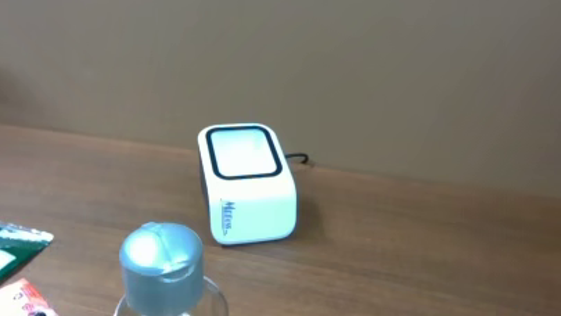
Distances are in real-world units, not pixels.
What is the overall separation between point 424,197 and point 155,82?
40.6 centimetres

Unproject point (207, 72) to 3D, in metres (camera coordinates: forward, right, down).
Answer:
(0.630, -0.103, -0.118)

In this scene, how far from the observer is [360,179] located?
0.614m

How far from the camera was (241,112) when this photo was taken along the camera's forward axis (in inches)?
25.31

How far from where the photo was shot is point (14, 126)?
736mm

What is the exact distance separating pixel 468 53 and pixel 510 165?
0.522ft

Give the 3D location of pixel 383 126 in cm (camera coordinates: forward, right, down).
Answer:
(60.5, 13.6, -4.1)

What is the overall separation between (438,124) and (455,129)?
22mm

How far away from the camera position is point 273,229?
0.455m

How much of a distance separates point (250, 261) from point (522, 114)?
0.384 m

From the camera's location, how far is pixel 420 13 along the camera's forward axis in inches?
21.26

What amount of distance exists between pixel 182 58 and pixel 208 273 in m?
0.337

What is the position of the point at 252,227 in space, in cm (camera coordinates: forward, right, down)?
(44.7, -2.8, 7.0)

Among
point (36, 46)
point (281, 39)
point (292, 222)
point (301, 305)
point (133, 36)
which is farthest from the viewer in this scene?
point (36, 46)

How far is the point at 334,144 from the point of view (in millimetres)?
631

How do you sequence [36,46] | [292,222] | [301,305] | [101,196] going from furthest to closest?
[36,46] → [101,196] → [292,222] → [301,305]

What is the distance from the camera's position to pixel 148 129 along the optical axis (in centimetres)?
68.8

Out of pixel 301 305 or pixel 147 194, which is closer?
pixel 301 305

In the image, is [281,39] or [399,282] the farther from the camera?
[281,39]

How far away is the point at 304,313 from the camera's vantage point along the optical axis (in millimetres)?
368

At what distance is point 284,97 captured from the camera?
2.033 feet

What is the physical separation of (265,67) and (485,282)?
37.1cm

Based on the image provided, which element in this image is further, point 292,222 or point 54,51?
point 54,51
